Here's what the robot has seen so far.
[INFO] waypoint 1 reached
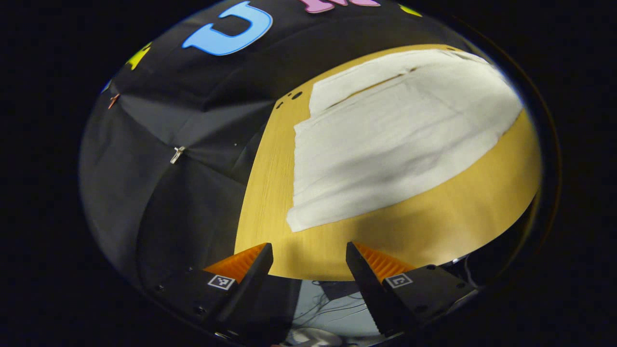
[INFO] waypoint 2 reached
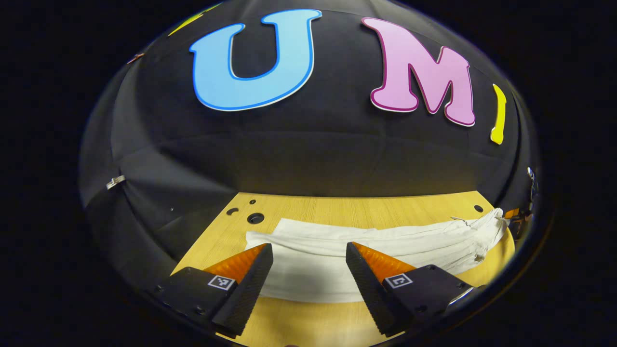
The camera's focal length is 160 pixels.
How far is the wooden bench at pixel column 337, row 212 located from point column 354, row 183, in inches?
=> 4.2 inches.
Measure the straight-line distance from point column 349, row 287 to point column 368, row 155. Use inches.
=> 13.3 inches.
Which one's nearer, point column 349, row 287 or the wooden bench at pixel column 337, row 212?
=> Point column 349, row 287.
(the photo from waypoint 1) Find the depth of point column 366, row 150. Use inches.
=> 8.4 inches.
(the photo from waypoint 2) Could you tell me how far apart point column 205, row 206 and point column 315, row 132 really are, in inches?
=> 20.6 inches.
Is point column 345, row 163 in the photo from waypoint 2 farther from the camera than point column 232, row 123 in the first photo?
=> No.
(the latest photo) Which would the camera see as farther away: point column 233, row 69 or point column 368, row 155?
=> Point column 368, row 155.
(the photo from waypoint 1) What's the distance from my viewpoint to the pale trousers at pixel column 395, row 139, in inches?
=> 7.5 inches.
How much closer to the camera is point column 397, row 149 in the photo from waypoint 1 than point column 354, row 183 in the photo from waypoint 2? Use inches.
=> 10.0 inches.
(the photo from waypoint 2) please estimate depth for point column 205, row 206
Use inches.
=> 19.9 inches.
